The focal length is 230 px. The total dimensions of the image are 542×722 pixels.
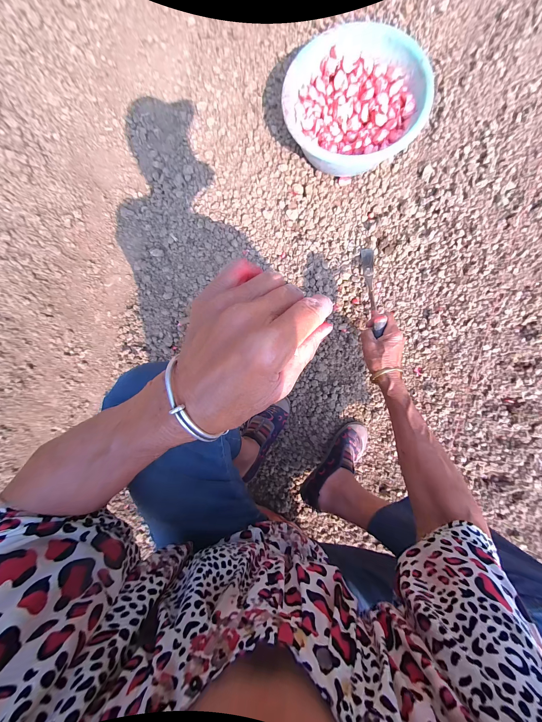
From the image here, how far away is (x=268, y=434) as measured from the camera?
576 mm

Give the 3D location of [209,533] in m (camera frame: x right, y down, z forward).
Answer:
(-0.086, 0.241, 0.324)

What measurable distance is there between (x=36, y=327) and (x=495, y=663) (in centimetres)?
104.1

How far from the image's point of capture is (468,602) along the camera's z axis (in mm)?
202

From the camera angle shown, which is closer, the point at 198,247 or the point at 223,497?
the point at 223,497

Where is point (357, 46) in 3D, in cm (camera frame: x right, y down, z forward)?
(19.9, -72.2, 53.5)

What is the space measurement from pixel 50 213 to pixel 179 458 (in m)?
0.854

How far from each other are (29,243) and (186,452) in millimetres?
838

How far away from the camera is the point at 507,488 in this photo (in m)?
0.594

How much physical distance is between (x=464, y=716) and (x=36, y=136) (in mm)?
1266

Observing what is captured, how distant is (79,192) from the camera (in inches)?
26.72

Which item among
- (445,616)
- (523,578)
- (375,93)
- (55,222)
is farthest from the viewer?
(55,222)

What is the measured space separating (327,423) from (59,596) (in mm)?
551

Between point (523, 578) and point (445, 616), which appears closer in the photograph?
point (445, 616)

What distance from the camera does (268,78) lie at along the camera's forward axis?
2.090ft

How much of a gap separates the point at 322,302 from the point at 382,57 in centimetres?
79.6

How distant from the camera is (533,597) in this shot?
0.269 metres

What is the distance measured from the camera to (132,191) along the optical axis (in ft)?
2.360

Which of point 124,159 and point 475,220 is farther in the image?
point 124,159

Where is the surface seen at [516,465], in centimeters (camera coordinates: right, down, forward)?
(62.1, 26.4, 58.9)

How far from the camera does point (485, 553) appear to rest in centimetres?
24.2

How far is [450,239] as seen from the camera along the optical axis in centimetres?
60.4

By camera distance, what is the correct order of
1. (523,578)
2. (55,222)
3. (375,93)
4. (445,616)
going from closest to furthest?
(445,616) → (523,578) → (375,93) → (55,222)
